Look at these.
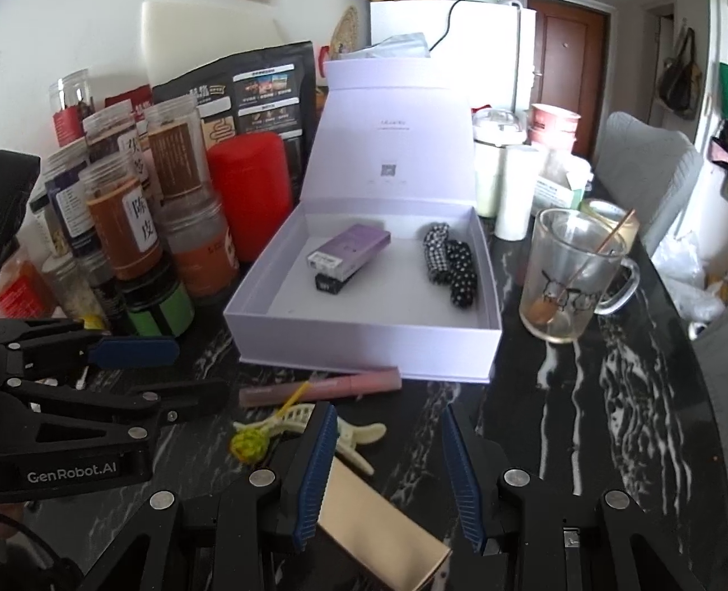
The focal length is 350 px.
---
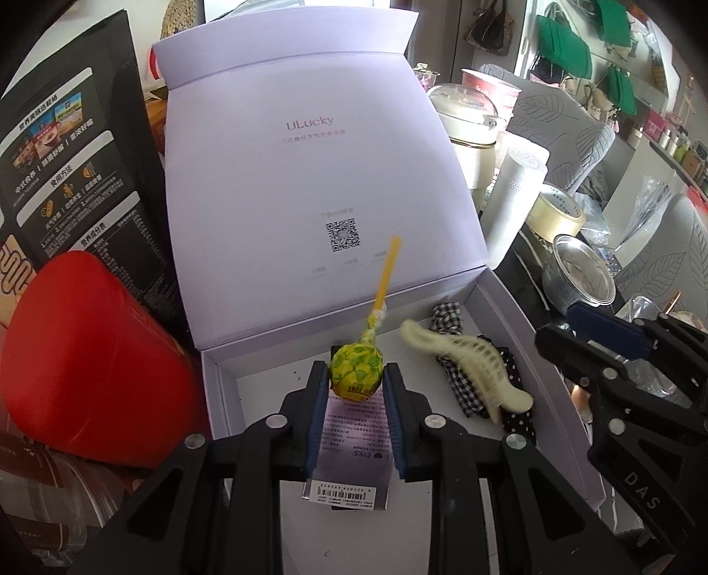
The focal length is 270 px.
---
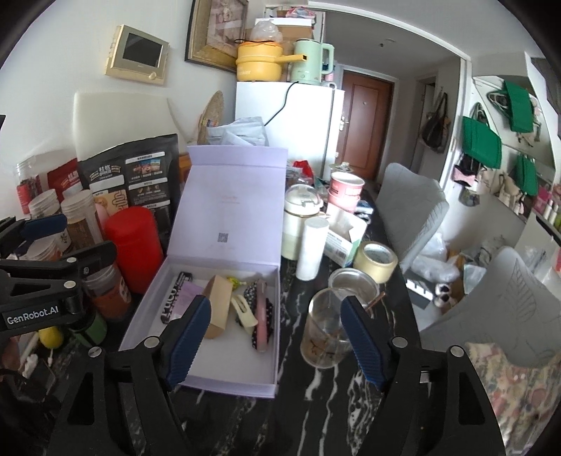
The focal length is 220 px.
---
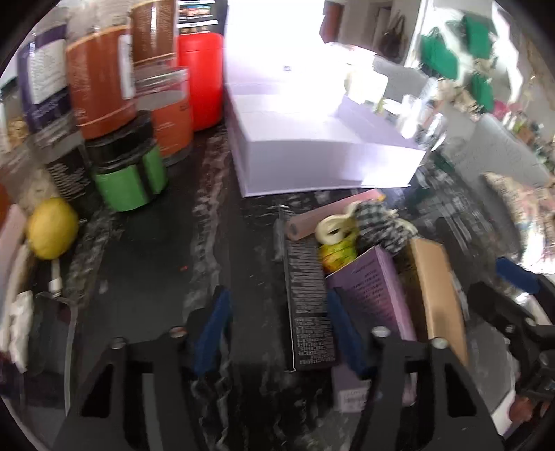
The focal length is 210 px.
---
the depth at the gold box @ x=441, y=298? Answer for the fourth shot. It's about 9.9 cm away.
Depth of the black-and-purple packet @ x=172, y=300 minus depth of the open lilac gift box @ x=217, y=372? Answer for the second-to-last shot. It's 7.3 cm farther away.
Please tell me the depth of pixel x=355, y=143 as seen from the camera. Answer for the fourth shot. Roughly 17.6 cm.
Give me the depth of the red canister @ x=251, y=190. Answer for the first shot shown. Roughly 36.4 cm.
